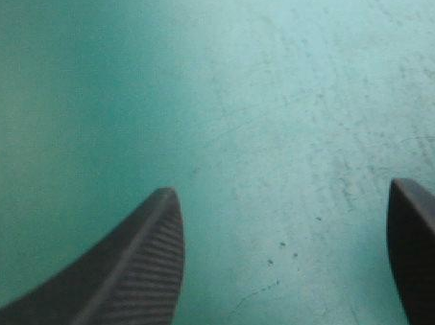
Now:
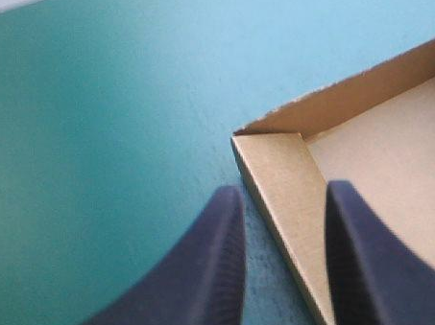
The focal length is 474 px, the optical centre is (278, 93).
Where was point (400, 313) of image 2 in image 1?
on the gripper
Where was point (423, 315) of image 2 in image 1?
on the gripper
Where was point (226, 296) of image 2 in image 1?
on the gripper
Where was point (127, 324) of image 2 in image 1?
on the gripper
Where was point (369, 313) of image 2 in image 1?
on the gripper
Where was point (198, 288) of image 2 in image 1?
on the gripper
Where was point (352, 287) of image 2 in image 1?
on the gripper
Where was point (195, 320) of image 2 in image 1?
on the gripper
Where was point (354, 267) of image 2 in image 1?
on the gripper
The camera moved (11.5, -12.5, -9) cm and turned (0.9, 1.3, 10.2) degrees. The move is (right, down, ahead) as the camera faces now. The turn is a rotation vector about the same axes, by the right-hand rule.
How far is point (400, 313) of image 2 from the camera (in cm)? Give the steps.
Same point in image 1: it moves with the camera, so can't triangulate
Estimated depth ~ 6.5 cm
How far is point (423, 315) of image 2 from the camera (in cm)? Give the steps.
Same point in image 1: it moves with the camera, so can't triangulate
Estimated depth ~ 6.4 cm
